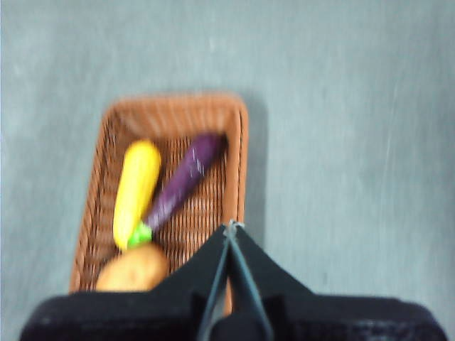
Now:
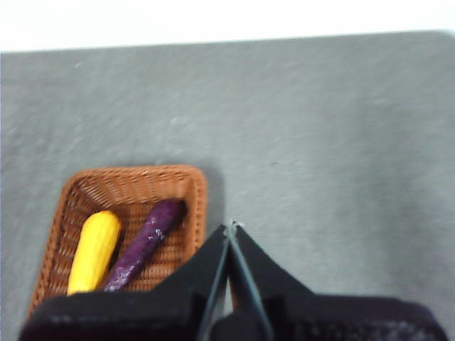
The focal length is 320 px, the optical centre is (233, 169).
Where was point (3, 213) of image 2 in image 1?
[49, 143]
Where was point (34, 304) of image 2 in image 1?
[83, 231]
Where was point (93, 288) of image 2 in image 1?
[138, 218]
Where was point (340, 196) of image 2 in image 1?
[401, 130]
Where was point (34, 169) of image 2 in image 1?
[74, 99]
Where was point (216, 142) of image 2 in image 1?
[260, 69]
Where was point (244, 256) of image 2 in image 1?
on the gripper
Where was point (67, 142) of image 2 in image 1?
[104, 70]
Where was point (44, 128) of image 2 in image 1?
[80, 55]
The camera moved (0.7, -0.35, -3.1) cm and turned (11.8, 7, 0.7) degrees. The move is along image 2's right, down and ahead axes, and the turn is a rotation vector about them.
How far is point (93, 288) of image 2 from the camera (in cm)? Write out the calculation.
Match in image 1: (138, 218)
Lens distortion: small
Corrected for the turn = (138, 218) rotated by (-11.8, -7, -0.7) degrees = (88, 294)
Parallax in y = 294 − 288 = 6 px, too small to triangulate
Depth by eye ≈ 38.1 cm
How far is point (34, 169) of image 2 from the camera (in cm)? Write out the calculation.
Match in image 1: (74, 99)
Lens distortion: small
Corrected for the turn = (74, 99) rotated by (-11.8, -7, -0.7) degrees = (26, 166)
Parallax in x = 26 − 34 = -8 px, too small to triangulate
Depth by eye ≈ 52.3 cm
